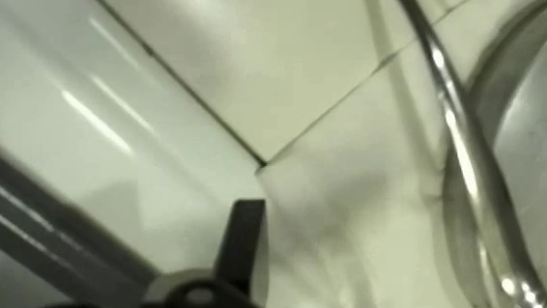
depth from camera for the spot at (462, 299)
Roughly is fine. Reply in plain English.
That's 10 inches.

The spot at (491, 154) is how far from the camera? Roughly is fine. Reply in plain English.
The camera is 9 inches from the spot at (491, 154).

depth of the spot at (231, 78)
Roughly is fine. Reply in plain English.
It's about 8 inches away.

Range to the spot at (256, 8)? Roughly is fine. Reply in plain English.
About 8 inches.

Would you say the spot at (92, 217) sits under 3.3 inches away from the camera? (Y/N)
N

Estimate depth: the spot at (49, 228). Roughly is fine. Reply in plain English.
Roughly 7 inches.

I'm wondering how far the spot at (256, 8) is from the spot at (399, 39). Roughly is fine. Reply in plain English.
About 2 inches, straight-line.

